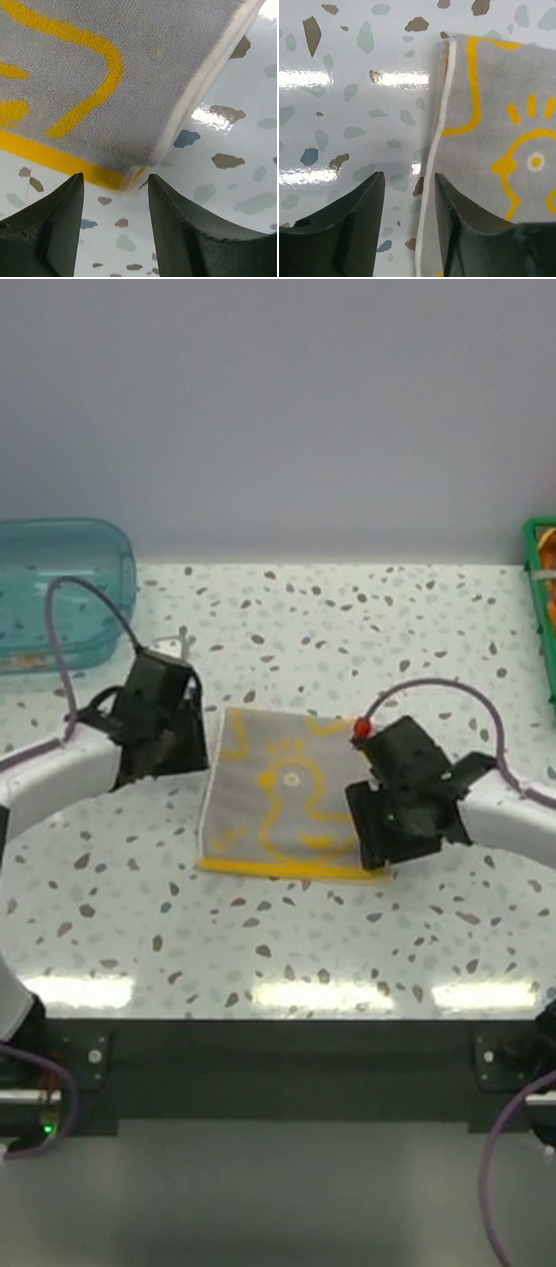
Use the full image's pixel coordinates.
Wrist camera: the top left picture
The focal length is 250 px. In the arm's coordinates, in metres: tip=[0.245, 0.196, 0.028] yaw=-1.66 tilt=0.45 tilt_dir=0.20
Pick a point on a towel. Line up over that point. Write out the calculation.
Towel: at (100, 68)
Where the gripper would land: (118, 168)
Gap right in the picture ~ -0.009 m
Gap up in the picture ~ 0.061 m
Picture right, in the arm's axes = (cos(yaw), sin(yaw)) = (cos(-1.66), sin(-1.66)) = (-0.089, -0.996)
Picture up, in the arm's axes = (-sin(yaw), cos(yaw)) = (0.996, -0.089)
Move = gap right * picture right + gap up * picture up = -0.009 * (-0.089, -0.996) + 0.061 * (0.996, -0.089) = (0.062, 0.004) m
Goal = tip + move = (0.245, 0.196) + (0.062, 0.004) = (0.307, 0.200) m
Distance to move = sqrt(0.062**2 + 0.004**2) = 0.062 m
Lined up to begin with (within 0.02 m)? 0.062 >= 0.02, so no
